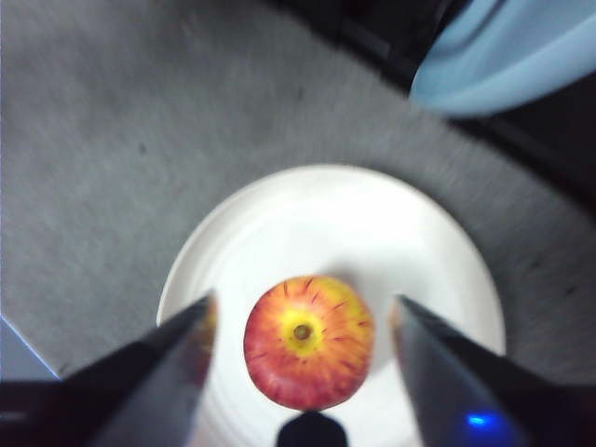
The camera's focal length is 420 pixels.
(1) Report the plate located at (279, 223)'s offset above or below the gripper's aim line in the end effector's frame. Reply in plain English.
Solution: In the tool frame, the vertical correction needed to align with the plate located at (279, 223) is 3.0 cm down.
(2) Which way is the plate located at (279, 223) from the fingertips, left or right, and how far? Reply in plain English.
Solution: Laterally, the plate located at (279, 223) lies away from the gripper tips by 1.7 cm to the left.
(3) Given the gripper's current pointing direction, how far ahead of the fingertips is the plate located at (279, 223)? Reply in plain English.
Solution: Depth-wise, along the approach, the plate located at (279, 223) lies in front of the fingers by 14.6 cm.
